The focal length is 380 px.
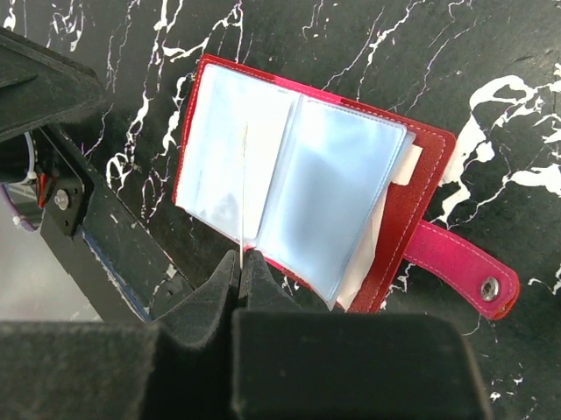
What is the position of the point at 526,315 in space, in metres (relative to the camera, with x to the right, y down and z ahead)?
(0.105, 0.045, 0.166)

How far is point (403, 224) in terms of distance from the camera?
183 mm

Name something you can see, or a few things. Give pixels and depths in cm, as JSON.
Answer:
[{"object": "open card holder", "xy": [329, 192], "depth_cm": 19.7}]

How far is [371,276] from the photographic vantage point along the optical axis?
0.194m

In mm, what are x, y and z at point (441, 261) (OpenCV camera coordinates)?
(74, 24, 179)

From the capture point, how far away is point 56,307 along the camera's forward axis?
0.404 metres

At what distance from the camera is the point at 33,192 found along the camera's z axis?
0.389 m

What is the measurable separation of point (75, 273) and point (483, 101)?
14.66 inches

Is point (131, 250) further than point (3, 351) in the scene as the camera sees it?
Yes

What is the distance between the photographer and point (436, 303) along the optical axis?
18.6 cm

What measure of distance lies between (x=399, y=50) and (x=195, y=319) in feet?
0.516

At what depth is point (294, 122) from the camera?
0.666ft

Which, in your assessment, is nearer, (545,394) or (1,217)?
(545,394)

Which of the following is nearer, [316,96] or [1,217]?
[316,96]

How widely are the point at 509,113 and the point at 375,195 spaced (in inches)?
2.49

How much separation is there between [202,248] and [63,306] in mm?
234

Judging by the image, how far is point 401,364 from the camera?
3.1cm

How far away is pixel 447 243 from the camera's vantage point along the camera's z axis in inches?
6.92
